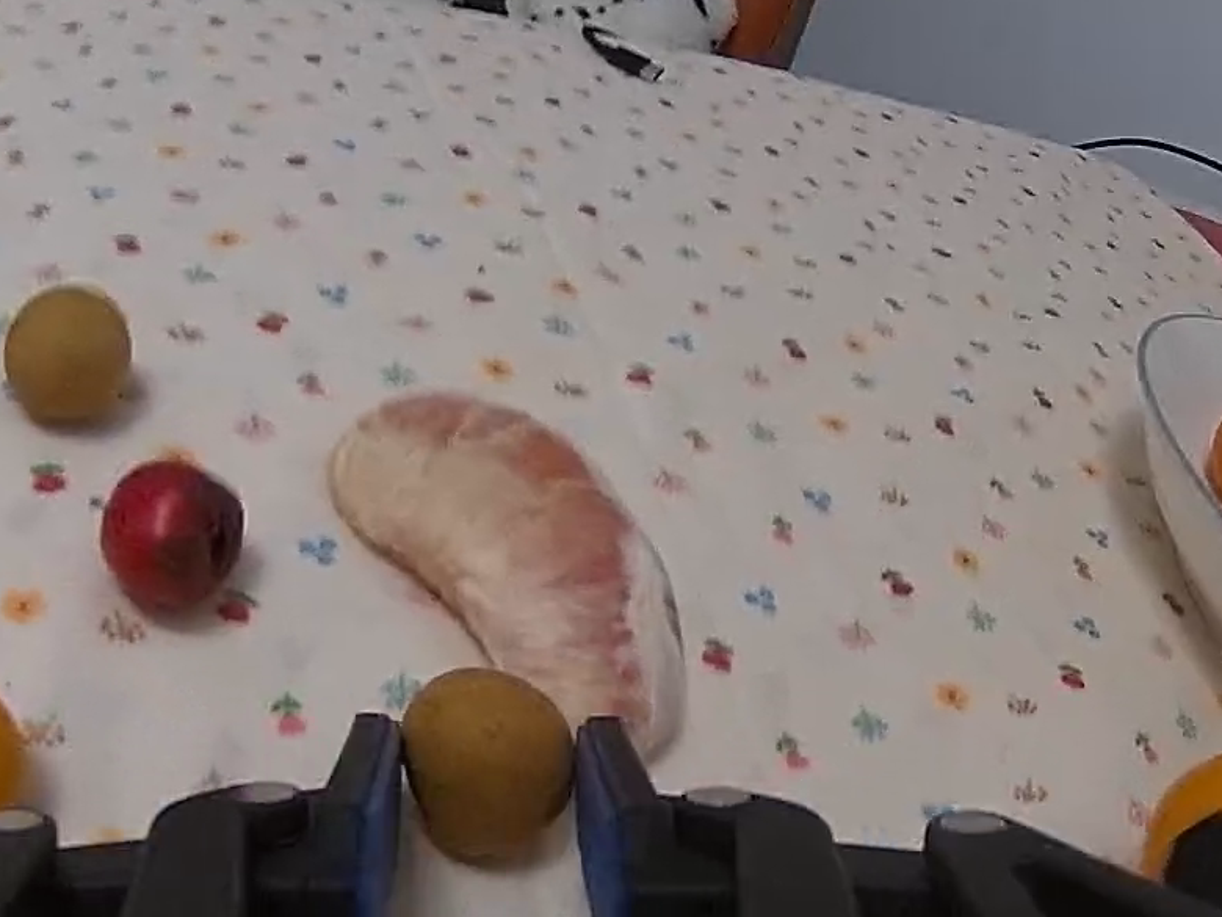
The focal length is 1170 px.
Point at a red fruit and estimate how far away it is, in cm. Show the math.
Pixel: (174, 536)
Opposite edges: (124, 596), (213, 477)
Size in the image = sqrt((213 - 124)^2 + (596 - 477)^2) = 149 px
Real size: about 2.4 cm
Depth = focal length * real size / size in the image = 1170 * 2.4 / 149 = 18.8 cm
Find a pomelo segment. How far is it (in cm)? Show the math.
Pixel: (524, 568)
Opposite edges: (467, 632), (609, 486)
Size in the image = sqrt((609 - 467)^2 + (632 - 486)^2) = 204 px
Real size: about 3.7 cm
Depth = focal length * real size / size in the image = 1170 * 3.7 / 204 = 21.2 cm
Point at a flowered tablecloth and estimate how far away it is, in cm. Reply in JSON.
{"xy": [665, 239], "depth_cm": 34.5}
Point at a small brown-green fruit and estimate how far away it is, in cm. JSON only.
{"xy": [488, 756], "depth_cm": 15.2}
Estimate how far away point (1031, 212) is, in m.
0.46
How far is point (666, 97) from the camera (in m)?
0.45
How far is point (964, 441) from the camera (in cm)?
29.5
